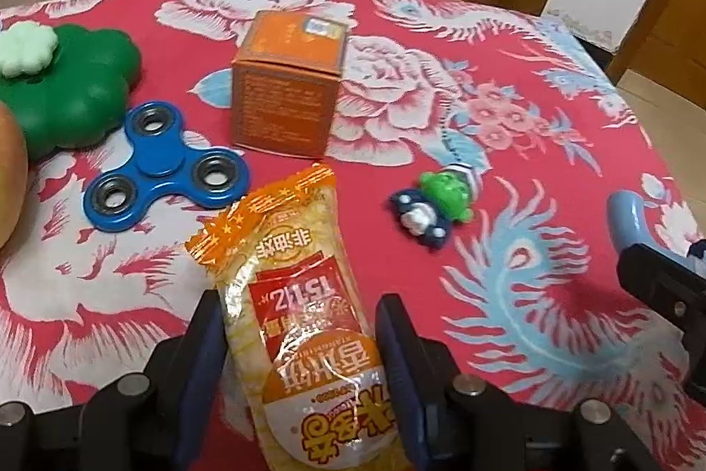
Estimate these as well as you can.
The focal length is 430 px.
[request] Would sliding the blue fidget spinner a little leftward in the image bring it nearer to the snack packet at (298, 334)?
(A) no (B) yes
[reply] (A)
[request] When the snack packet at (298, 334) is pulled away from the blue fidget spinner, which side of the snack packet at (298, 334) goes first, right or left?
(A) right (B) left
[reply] (A)
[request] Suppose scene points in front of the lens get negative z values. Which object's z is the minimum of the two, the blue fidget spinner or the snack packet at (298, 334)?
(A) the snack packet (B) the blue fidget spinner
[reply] (B)
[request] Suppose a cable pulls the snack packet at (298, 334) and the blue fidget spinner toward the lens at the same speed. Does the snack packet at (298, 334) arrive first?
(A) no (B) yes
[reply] (B)
